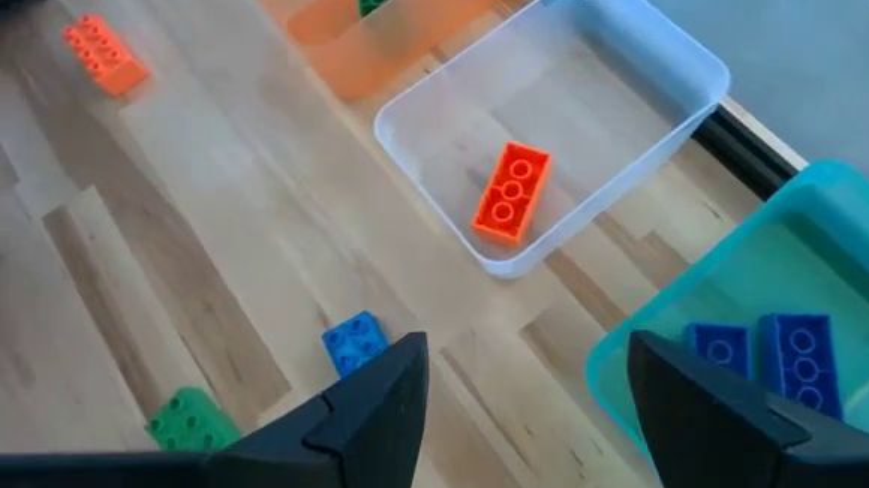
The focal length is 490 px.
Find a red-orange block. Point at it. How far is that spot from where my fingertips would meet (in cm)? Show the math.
Where the fingertips would meet: pixel (536, 349), depth ≈ 10.9 cm
Red-orange block: pixel (517, 183), depth ≈ 31.9 cm
Forward = object depth - fingertip depth = 31.9 - 10.9 = 21.0 cm
Right of the fingertips ≈ 0.8 cm
Down from the fingertips ≈ -7.3 cm
Total distance = sqrt(forward^2 + right^2 + down^2) = sqrt(21.0^2 + 0.8^2 + (-7.3)^2) = 22.2 cm
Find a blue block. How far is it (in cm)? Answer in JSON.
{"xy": [800, 377], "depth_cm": 27.0}
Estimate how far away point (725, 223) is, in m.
0.32
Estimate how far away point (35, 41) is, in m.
0.41
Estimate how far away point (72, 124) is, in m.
0.38
